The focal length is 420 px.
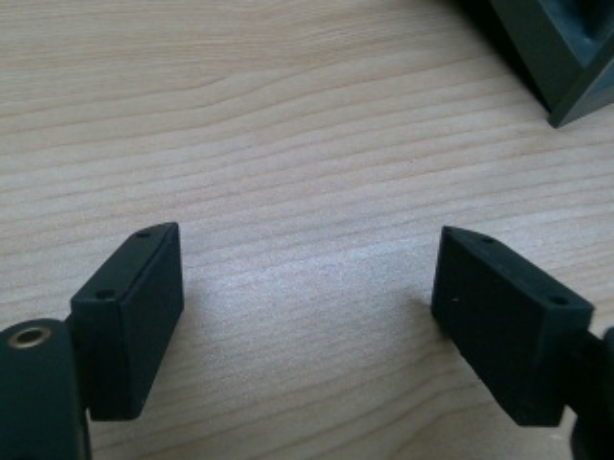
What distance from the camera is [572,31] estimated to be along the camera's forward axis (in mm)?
138

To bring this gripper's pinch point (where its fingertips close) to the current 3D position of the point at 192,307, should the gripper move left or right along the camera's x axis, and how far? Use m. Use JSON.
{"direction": "left", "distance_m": 0.029}

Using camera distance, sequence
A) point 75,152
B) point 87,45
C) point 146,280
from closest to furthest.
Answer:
point 146,280 → point 75,152 → point 87,45

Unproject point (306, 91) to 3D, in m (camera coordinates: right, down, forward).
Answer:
(-0.001, -0.049, 0.149)

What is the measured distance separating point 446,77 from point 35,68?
151 mm

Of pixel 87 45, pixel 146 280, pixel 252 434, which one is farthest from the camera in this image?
pixel 87 45

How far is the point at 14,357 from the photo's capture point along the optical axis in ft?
0.185

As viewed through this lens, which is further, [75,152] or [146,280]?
[75,152]

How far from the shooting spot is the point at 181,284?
4.03 inches

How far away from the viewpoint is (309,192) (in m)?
0.128

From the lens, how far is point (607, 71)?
143 millimetres

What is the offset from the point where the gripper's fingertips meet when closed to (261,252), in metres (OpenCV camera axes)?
(-0.012, -0.001, 0.003)

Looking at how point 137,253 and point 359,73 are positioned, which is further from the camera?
point 359,73

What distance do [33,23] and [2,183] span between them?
0.077 meters

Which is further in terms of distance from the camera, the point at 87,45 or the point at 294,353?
the point at 87,45

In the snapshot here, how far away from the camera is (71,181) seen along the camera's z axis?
122mm

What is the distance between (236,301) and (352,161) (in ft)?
0.191

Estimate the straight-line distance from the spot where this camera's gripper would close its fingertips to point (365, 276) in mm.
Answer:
18

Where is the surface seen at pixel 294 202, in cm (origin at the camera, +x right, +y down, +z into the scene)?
(-0.4, -0.8, 12.6)

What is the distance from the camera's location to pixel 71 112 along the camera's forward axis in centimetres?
13.5

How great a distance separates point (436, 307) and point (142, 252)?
0.074m

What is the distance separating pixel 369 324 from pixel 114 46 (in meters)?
0.137

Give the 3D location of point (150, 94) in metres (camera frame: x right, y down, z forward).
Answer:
(-0.055, -0.048, 0.142)

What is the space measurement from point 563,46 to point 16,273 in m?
0.177

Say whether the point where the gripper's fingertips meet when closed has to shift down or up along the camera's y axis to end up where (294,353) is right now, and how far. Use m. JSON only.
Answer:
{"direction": "down", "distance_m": 0.024}

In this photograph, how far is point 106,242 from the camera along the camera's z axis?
0.373 ft

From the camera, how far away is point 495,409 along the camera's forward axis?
10.4 cm
